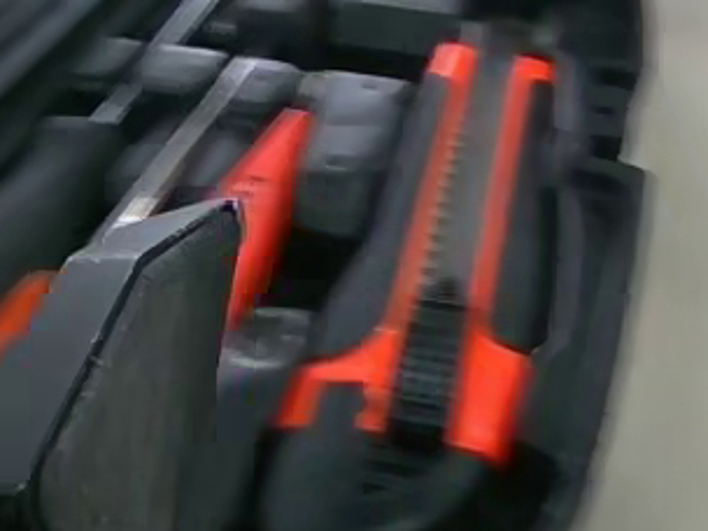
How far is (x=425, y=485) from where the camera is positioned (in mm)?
142

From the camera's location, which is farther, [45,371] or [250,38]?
[250,38]

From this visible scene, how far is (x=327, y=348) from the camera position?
0.163m

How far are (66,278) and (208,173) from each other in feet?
0.410

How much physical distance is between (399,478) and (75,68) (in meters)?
0.136

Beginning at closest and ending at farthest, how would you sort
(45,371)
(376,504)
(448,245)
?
(45,371), (376,504), (448,245)

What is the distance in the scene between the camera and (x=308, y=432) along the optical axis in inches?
5.99

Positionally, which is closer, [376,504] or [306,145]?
[376,504]

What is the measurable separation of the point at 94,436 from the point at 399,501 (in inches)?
3.14

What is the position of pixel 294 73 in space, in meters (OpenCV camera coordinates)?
(-0.014, -0.046, 0.222)

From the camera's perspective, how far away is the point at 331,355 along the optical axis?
16.2 cm

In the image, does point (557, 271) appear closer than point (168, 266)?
No

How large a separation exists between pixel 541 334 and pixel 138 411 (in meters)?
0.096

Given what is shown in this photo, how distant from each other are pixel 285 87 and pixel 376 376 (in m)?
0.089

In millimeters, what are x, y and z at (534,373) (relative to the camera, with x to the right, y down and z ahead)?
(30, 18, 151)

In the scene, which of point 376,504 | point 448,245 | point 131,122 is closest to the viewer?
point 376,504

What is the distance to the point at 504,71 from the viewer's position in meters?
0.222

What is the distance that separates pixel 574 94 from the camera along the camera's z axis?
8.08 inches

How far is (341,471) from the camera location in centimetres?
14.7

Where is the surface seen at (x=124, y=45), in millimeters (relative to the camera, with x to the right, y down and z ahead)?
(-56, -55, 235)

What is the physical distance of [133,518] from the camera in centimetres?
7.6

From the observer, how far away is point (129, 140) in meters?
0.210

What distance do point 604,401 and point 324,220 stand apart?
7.2cm
